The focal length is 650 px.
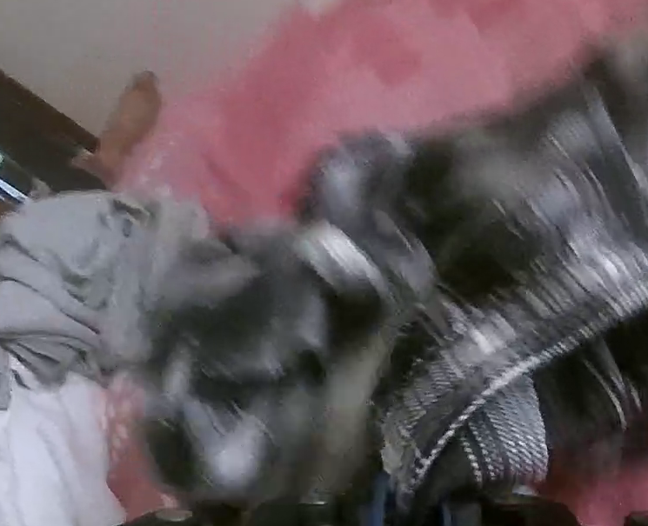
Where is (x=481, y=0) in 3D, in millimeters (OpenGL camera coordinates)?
(111, 197, -444)

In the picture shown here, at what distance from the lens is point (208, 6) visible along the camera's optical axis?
1631 millimetres

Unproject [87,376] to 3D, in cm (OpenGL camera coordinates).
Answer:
(-20.8, -9.4, -53.4)

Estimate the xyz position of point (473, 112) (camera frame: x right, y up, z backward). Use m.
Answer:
(0.087, 0.090, -0.371)

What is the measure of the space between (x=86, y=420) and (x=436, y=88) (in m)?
0.36

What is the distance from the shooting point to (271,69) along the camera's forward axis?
2.395ft

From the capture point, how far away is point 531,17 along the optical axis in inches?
15.00

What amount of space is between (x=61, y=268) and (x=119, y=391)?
0.12 m

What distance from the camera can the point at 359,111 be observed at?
49.0 centimetres

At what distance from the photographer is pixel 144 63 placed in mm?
1819

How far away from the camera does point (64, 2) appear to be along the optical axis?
1664 mm

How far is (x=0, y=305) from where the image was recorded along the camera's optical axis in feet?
1.63

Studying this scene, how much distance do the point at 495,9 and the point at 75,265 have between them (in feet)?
1.33

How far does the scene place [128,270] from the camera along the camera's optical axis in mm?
600

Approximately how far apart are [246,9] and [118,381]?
1321 millimetres

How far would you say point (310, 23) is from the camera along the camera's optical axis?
72.1 cm
